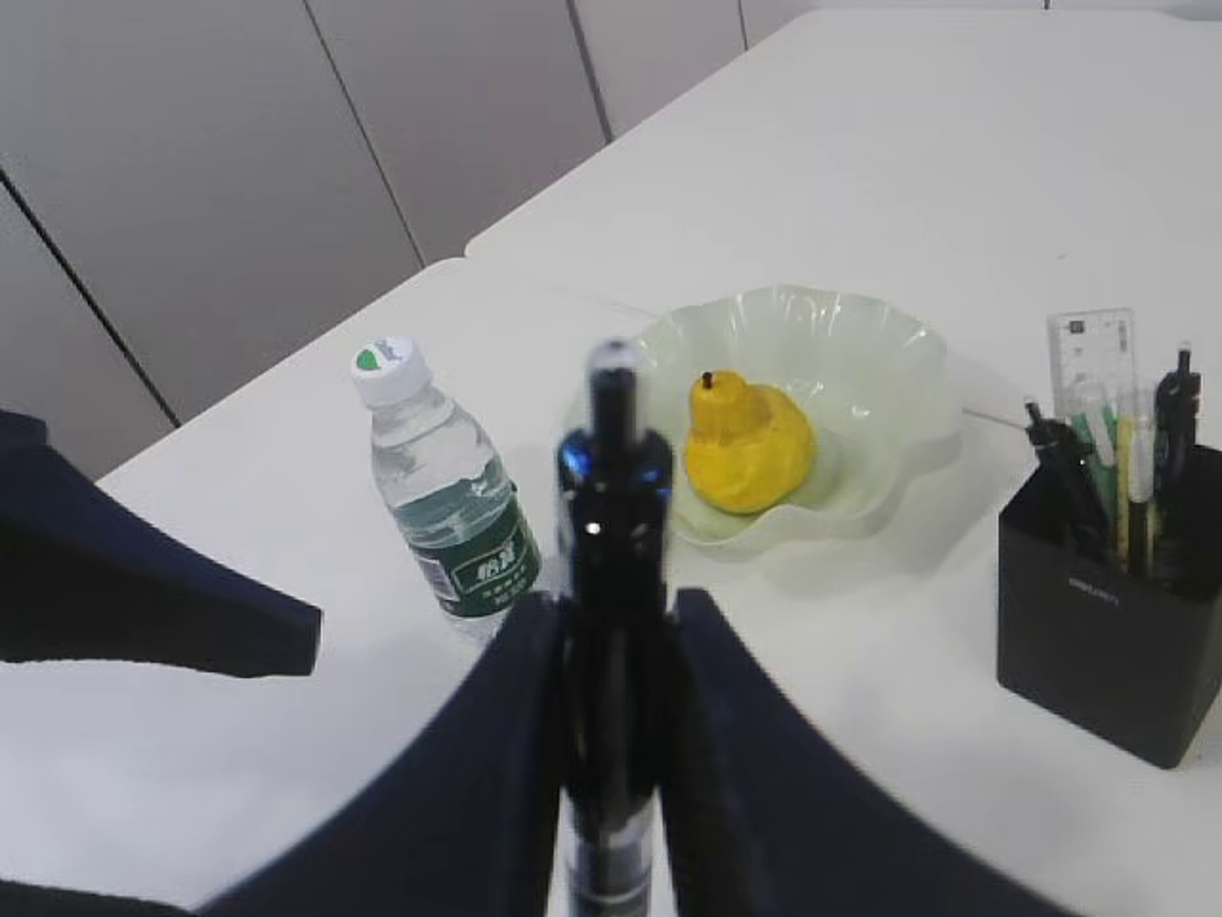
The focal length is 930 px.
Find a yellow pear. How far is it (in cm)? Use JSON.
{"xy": [749, 449], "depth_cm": 50.1}
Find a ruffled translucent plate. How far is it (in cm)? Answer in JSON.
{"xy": [860, 363], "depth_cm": 57.6}
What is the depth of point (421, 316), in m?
0.833
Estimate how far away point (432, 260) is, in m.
1.287
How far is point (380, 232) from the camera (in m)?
1.215
